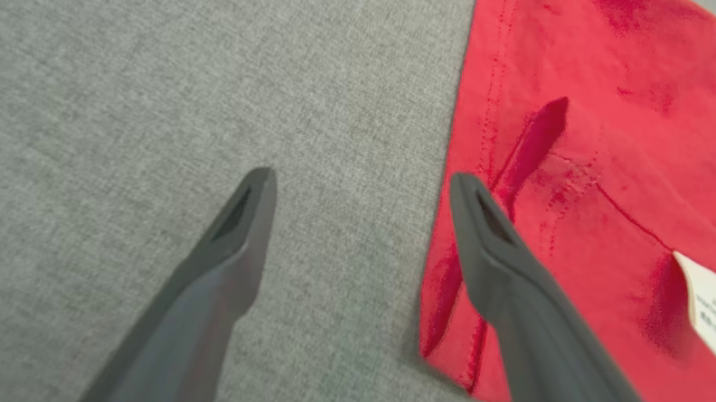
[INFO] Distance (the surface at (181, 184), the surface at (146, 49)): 3.8 cm
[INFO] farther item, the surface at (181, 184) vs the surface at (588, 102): The surface at (588, 102)
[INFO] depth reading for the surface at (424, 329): 12.1 cm
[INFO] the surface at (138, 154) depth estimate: 10.2 cm
